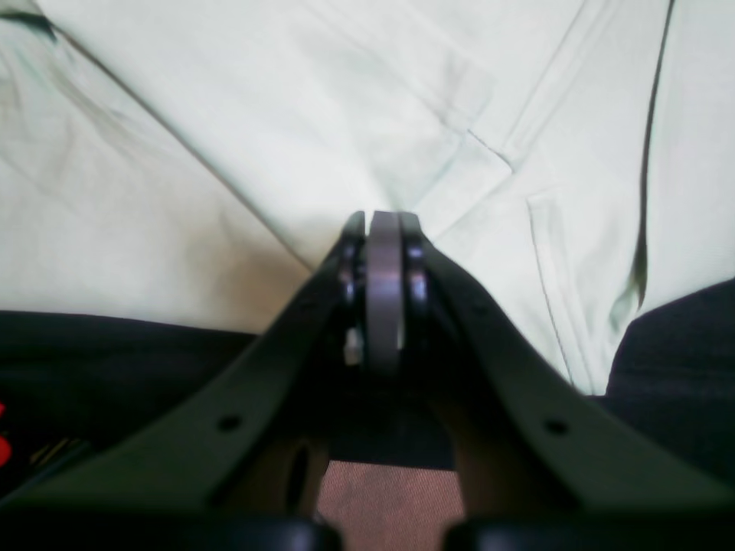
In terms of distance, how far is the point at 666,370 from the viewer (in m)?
0.173

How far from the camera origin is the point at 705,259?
0.521ft

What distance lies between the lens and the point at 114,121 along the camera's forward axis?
18.0 cm

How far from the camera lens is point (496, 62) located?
0.512 ft

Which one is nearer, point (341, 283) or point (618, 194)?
point (341, 283)

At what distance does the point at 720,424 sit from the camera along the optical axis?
0.175 m

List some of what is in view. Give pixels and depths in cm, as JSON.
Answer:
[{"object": "T-shirt", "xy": [206, 115], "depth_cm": 16.8}]

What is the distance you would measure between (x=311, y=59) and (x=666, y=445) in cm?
22.3

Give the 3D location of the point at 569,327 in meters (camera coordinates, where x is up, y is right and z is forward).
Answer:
(-0.021, 0.082, 0.166)

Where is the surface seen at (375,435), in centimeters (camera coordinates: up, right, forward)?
(-7.2, 0.4, 19.0)

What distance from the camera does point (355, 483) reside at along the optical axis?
0.194 meters

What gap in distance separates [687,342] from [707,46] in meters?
0.116

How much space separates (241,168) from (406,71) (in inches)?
2.95

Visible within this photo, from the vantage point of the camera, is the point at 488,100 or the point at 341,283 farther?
the point at 488,100

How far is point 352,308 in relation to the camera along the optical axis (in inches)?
3.80

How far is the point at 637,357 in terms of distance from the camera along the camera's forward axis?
17.3 cm

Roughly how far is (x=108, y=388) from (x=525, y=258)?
19.9cm
